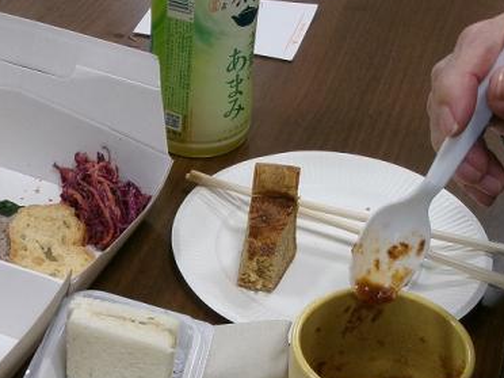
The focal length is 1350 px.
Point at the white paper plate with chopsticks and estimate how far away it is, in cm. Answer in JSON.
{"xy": [316, 241], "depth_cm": 76.2}
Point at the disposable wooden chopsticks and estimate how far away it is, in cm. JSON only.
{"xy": [359, 218], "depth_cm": 75.8}
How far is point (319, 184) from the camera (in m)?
0.796
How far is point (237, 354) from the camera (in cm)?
68.1
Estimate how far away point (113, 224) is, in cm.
75.9
